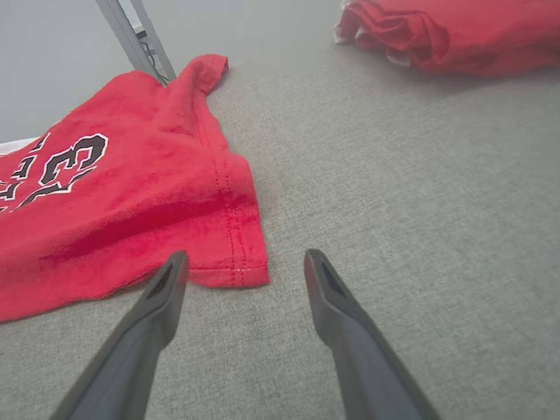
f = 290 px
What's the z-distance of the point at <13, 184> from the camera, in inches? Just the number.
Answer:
9.6
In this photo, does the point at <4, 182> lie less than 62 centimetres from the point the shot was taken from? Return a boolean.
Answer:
True
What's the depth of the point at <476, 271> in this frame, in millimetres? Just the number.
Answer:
115
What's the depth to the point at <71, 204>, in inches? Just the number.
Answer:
7.1
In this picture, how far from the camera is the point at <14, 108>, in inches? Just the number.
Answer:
21.1
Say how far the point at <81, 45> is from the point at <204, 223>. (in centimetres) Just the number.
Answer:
59.6
